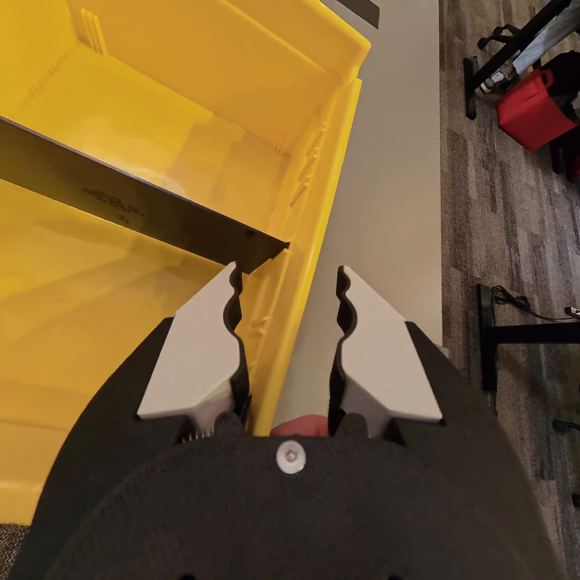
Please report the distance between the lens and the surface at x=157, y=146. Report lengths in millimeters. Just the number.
195

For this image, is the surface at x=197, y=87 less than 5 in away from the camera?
no

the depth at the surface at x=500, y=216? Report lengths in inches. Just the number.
63.6

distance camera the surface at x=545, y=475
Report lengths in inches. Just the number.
49.6

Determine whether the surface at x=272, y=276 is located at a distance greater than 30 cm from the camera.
no

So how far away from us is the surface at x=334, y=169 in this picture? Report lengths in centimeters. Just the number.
13.6

